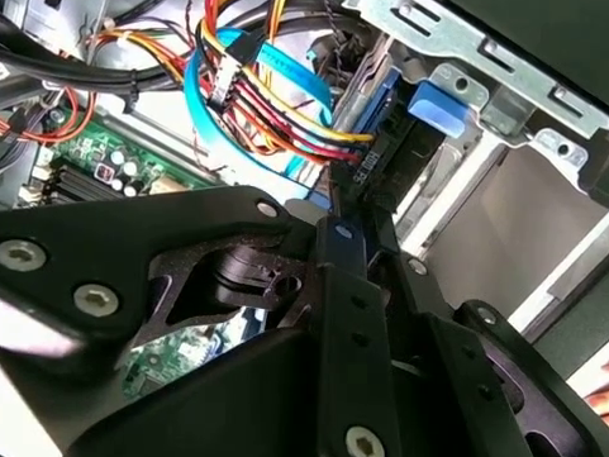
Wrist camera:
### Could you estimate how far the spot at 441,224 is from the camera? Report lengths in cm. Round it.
roughly 32 cm

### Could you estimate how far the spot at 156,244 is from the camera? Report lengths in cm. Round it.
roughly 9 cm

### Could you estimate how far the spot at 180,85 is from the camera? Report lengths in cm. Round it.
roughly 25 cm

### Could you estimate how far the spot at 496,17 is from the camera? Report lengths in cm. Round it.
roughly 12 cm

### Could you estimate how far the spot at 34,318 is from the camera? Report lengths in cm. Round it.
roughly 6 cm

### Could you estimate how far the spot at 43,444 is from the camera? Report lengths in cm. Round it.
roughly 6 cm

